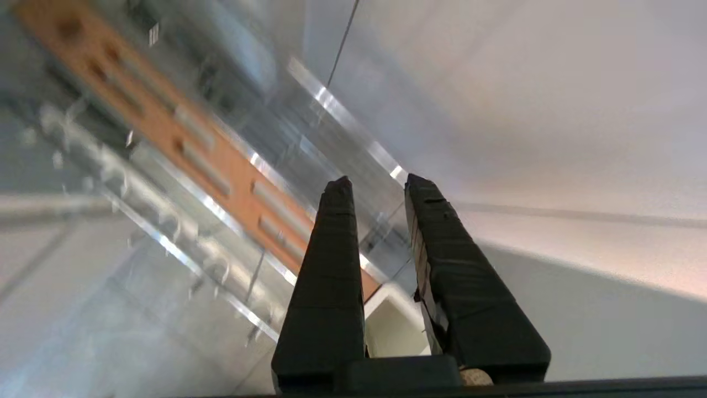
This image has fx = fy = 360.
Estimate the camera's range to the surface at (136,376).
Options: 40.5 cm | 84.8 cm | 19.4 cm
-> 84.8 cm
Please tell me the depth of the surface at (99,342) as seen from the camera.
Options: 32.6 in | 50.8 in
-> 32.6 in
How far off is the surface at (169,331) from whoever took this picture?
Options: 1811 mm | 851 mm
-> 851 mm
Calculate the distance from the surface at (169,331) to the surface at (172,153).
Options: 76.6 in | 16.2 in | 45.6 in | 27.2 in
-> 27.2 in
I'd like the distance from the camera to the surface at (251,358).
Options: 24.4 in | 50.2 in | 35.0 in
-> 35.0 in
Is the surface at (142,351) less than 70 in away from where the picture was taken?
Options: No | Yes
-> Yes
